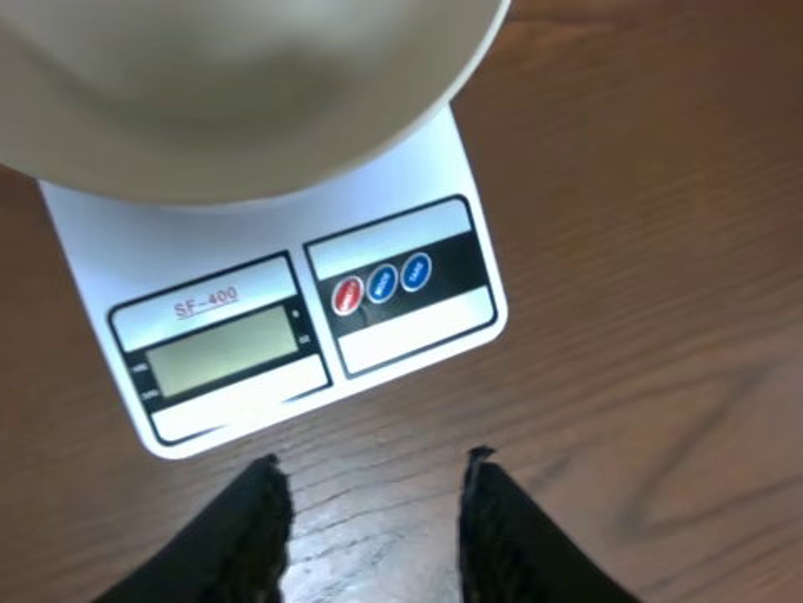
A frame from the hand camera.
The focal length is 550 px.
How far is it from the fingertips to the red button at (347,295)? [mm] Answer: 119
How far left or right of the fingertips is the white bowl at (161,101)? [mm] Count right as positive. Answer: -71
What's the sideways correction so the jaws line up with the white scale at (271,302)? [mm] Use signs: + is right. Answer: -39
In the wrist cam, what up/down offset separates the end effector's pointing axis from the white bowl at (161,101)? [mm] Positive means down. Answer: -53
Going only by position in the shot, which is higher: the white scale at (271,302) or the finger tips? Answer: the white scale at (271,302)
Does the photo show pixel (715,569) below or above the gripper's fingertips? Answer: below
